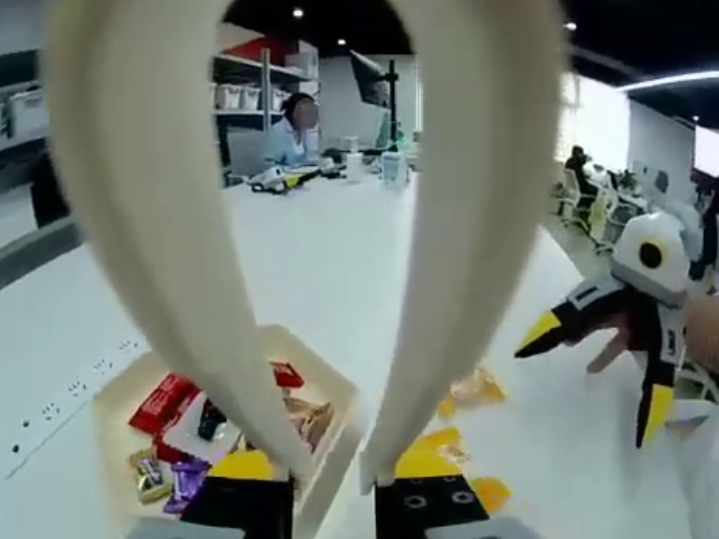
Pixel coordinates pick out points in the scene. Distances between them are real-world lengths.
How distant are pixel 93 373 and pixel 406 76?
5.19 m

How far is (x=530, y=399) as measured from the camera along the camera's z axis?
252 millimetres

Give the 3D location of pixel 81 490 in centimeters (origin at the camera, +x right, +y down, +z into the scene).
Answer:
(-20.0, 15.5, 13.0)

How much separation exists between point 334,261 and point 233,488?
463mm

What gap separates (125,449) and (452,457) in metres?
0.24

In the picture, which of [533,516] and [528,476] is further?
[528,476]

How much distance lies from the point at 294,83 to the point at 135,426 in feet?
14.64

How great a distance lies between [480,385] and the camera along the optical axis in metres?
0.26

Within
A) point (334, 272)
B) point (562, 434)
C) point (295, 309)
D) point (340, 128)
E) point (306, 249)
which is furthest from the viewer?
point (340, 128)

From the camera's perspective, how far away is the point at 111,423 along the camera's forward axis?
178mm

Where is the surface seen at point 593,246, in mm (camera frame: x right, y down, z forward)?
(2891, -364, 3281)

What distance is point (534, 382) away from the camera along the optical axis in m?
0.27

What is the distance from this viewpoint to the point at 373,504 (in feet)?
0.55

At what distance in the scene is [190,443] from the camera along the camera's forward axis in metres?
0.17

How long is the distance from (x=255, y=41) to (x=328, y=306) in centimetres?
431.6

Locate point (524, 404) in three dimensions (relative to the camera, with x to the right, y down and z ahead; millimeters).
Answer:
(149, 115, 247)

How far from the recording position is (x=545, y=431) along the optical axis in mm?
217

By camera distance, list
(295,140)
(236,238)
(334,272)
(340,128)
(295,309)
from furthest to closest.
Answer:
(340,128) > (295,140) > (236,238) > (334,272) > (295,309)

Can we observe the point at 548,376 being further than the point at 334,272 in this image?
No

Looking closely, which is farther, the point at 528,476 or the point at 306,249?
the point at 306,249

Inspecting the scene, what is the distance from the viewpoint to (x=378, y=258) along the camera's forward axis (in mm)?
542

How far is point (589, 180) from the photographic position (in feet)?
11.80

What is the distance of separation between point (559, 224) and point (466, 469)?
190.06 inches
